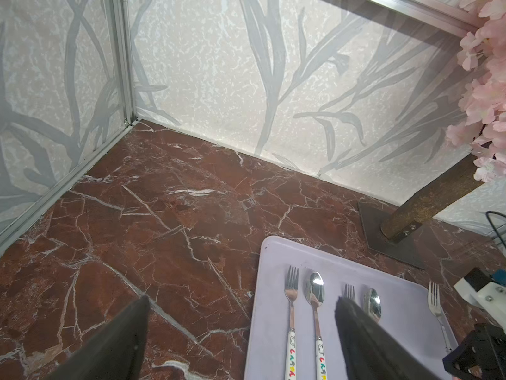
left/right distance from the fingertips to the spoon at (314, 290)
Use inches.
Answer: right 5.1
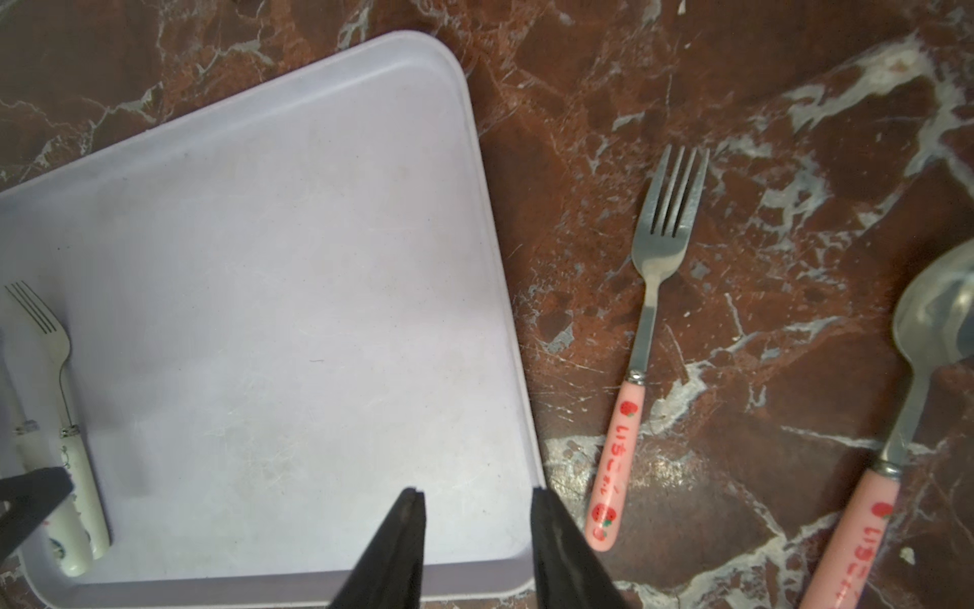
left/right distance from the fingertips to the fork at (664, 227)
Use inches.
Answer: right 3.4
